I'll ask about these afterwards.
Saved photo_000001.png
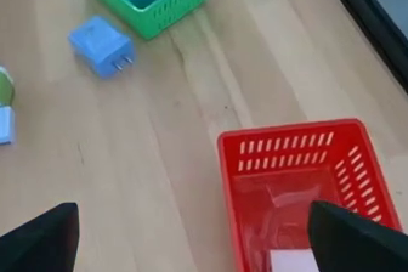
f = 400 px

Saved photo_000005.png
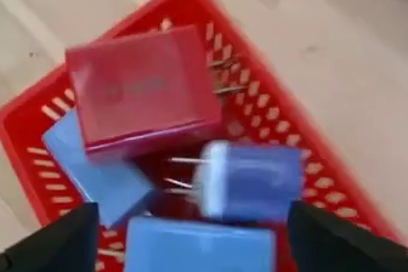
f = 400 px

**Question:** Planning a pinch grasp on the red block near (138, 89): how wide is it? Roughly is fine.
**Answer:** The width of the red block near (138, 89) is 55 millimetres.

